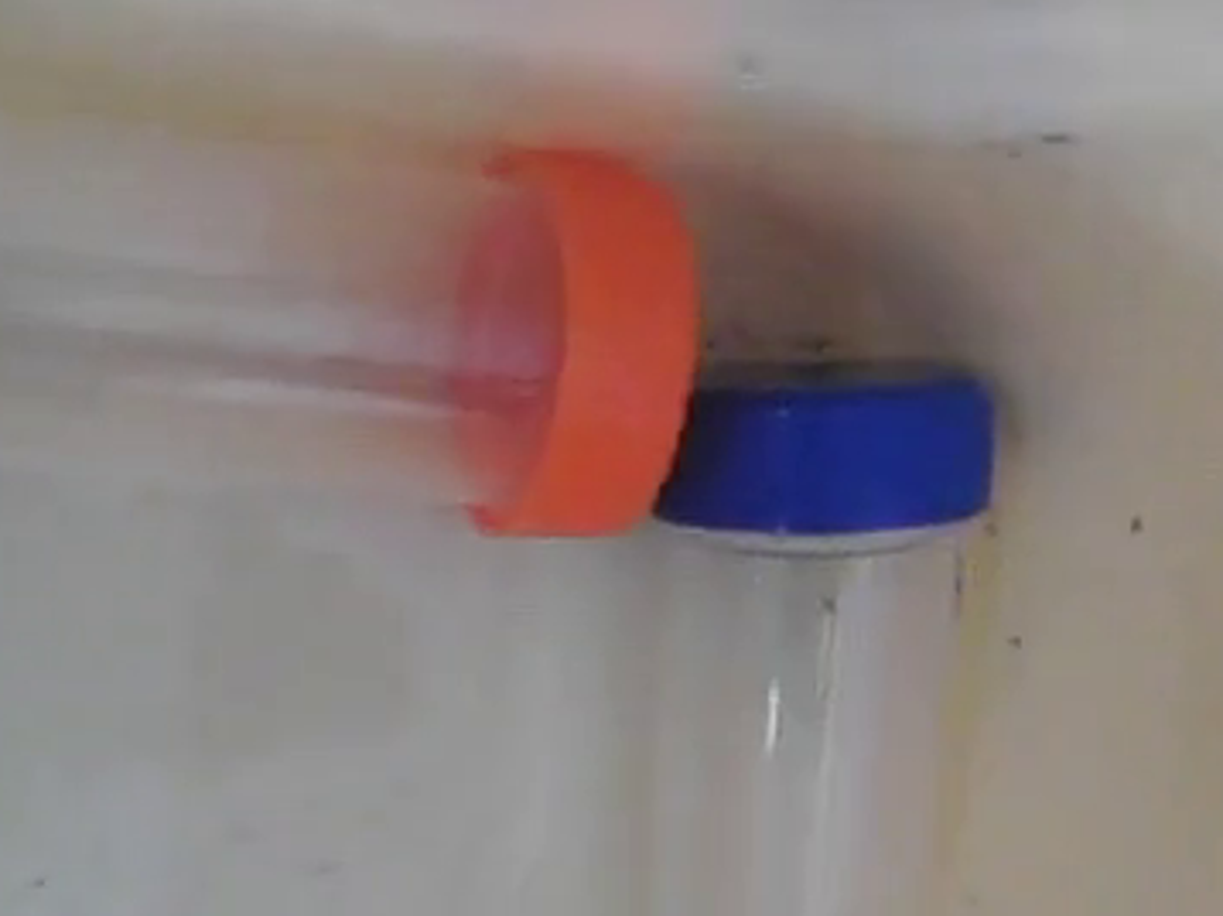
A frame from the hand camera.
### If the blue cap at pixel (828, 449) is nudged a bit to the right in the camera view, does the horizontal gap between it and the orange cap at pixel (585, 261) shrink?
No.

### Suppose a caption reads 'the orange cap at pixel (585, 261) appears on the right side of the blue cap at pixel (828, 449)'. Is the caption correct?
No.

